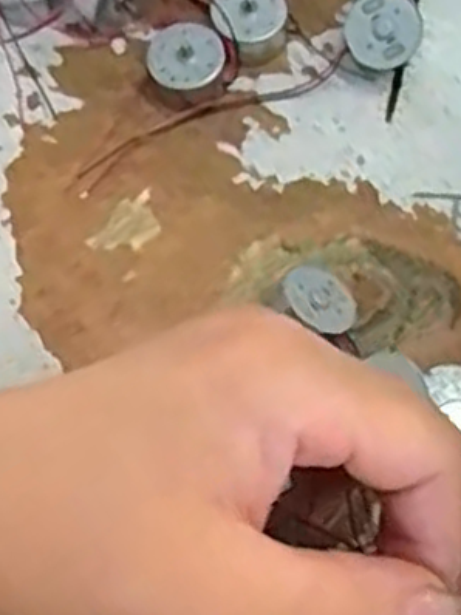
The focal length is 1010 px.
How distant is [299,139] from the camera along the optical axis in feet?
1.04

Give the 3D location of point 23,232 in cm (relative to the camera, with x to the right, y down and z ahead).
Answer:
(-6.1, -2.2, 30.7)

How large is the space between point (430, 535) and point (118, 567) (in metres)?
0.07

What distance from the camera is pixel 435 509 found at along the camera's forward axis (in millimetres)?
203

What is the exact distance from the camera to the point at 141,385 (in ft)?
0.63

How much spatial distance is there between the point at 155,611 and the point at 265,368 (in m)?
0.05

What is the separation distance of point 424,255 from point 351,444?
0.401 feet

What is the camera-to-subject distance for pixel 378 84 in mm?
320

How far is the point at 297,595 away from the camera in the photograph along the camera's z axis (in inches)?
7.36

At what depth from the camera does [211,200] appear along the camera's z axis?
310mm

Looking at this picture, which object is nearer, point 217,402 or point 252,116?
point 217,402

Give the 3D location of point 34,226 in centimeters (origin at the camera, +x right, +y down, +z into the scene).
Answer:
(-5.8, -2.4, 30.8)

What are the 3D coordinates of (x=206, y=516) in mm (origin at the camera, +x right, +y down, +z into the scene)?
(-4, 38, 185)

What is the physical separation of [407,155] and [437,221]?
24 mm

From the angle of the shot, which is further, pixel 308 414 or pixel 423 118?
pixel 423 118

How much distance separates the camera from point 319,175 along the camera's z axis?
0.31 m

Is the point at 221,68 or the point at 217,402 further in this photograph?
the point at 221,68

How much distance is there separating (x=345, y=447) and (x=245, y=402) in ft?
0.07

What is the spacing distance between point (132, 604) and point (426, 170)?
0.588ft

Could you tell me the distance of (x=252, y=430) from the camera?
187mm

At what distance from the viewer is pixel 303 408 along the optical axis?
0.19 metres
